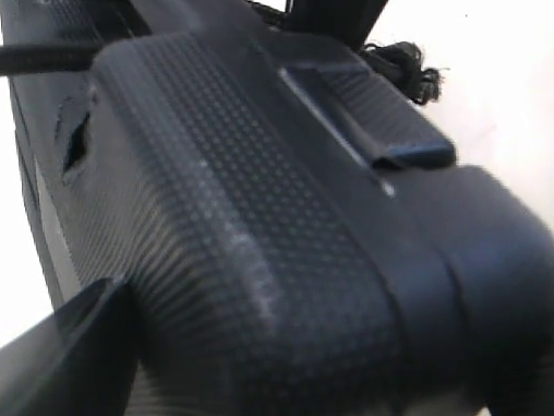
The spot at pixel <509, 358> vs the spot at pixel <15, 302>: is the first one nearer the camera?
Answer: yes
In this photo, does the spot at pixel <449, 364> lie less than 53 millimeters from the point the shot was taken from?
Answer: no
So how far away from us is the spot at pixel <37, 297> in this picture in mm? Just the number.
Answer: 346
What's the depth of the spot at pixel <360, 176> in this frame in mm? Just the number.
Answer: 86
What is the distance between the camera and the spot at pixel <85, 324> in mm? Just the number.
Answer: 92
